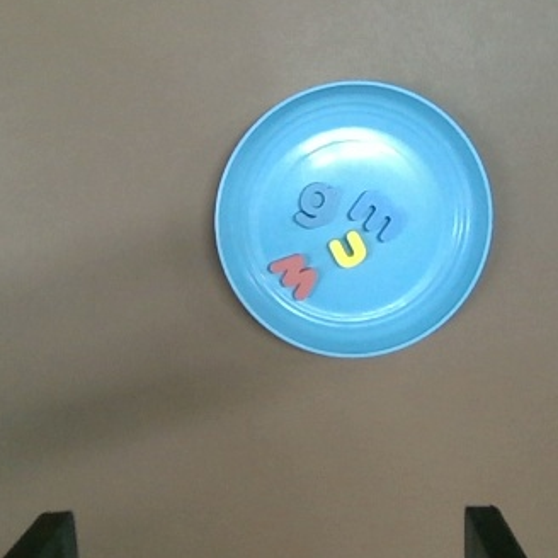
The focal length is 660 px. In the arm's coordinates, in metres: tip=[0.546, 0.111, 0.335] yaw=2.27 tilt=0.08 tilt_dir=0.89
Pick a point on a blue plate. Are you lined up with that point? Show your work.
Blue plate: pixel (366, 142)
Going straight down, the gripper lands at: (290, 272)
Offset right in the image ≈ 0.056 m
Offset up in the image ≈ 0.095 m
Image right, in the arm's axes = (cos(yaw), sin(yaw)) = (cos(2.27), sin(2.27)) = (-0.644, 0.765)
Image up, in the arm's axes = (-sin(yaw), cos(yaw)) = (-0.765, -0.644)
Move = offset right * image right + offset up * image up = 0.056 * (-0.644, 0.765) + 0.095 * (-0.765, -0.644) = (-0.109, -0.018) m
New position = tip + move = (0.546, 0.111) + (-0.109, -0.018) = (0.437, 0.093) m
Length of the move = sqrt((-0.109)^2 + (-0.018)^2) = 0.110 m
Lined up (within 0.02 m)? 0.110 >= 0.02, so no
